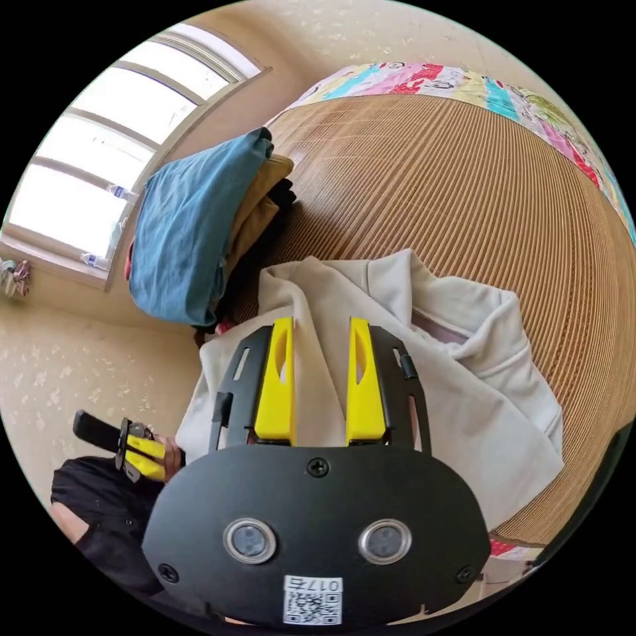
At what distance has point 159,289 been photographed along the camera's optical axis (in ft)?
0.65

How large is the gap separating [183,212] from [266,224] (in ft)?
0.41

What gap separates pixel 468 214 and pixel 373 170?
0.594 ft

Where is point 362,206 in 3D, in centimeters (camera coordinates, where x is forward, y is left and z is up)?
(25.2, -6.8, 18.8)

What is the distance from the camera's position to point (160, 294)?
198 mm

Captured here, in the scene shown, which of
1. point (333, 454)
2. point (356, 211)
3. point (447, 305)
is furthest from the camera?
point (356, 211)

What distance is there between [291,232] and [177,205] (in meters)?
0.20

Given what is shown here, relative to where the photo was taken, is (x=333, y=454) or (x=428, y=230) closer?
(x=333, y=454)

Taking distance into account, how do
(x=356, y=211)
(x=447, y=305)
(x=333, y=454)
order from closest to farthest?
(x=333, y=454) < (x=447, y=305) < (x=356, y=211)

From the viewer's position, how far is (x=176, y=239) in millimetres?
173

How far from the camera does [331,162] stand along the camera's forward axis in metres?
0.30

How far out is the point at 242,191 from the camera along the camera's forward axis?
180 millimetres

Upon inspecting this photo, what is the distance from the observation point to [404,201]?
0.721 ft

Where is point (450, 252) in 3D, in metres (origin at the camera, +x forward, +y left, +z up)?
(0.184, -0.163, 0.091)

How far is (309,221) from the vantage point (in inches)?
11.75

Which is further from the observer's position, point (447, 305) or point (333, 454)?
point (447, 305)

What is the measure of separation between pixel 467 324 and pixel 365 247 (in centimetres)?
16.4

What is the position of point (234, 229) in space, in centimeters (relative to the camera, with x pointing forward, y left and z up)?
(21.3, 11.1, 12.8)

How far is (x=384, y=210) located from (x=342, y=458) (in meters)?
0.29

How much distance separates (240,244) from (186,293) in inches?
4.42

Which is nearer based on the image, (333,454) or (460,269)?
(333,454)

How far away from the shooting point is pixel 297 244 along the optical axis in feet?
0.99

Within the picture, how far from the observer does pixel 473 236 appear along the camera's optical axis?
6.72 inches
